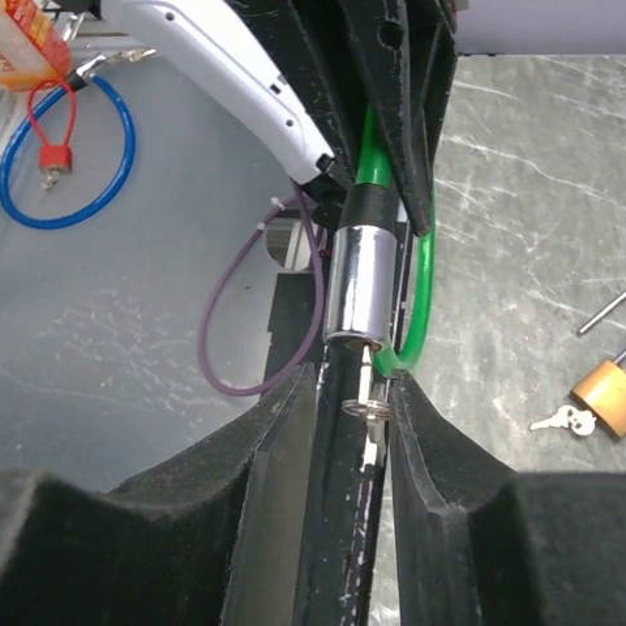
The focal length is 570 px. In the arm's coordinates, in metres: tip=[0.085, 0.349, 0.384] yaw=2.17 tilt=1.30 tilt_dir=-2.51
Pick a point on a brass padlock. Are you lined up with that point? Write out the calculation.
Brass padlock: pixel (608, 391)
Spot straight below the gripper: (366, 410)
Error right in the image: about 0.161 m
Error up in the image: about 0.094 m
Image right, in the arm's axes = (cos(yaw), sin(yaw)) = (cos(2.17), sin(2.17)) = (-0.564, 0.826)
Image up, in the arm's axes = (-sin(yaw), cos(yaw)) = (-0.826, -0.564)
Move = error right * image right + error up * image up = 0.161 * (-0.564, 0.826) + 0.094 * (-0.826, -0.564) = (-0.168, 0.080) m
New position = tip + move = (0.085, 0.349) + (-0.168, 0.080) = (-0.083, 0.429) m
Length of the move = sqrt((-0.168)^2 + 0.080^2) = 0.186 m
Lined up (within 0.02 m)? 0.186 >= 0.02, so no
